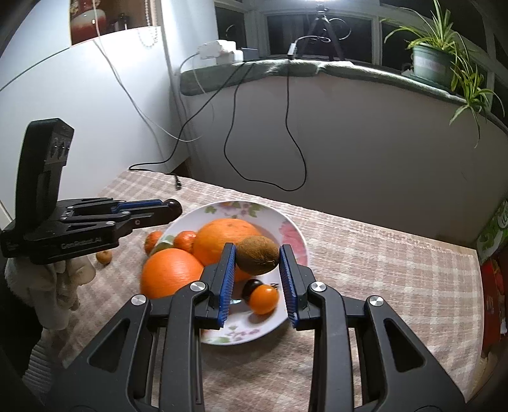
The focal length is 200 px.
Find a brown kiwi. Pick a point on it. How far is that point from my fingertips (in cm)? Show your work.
Where the fingertips would meet: at (256, 254), depth ~ 12.9 cm
Brown kiwi: at (256, 252), depth ~ 11.5 cm
Ahead = object depth - fingertip depth = 11.5 - 12.9 = -1.4 cm
Right of the fingertips ~ 0.0 cm
Down from the fingertips ~ -0.5 cm
Total distance = sqrt(ahead**2 + right**2 + down**2) = sqrt((-1.4)**2 + 0.0**2 + (-0.5)**2) = 1.5 cm
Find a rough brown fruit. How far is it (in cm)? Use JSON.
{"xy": [104, 256], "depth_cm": 22.7}
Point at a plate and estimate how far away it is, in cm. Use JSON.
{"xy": [244, 326], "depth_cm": 15.0}
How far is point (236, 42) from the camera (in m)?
0.857
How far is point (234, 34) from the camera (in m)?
0.812
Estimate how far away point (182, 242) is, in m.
0.205
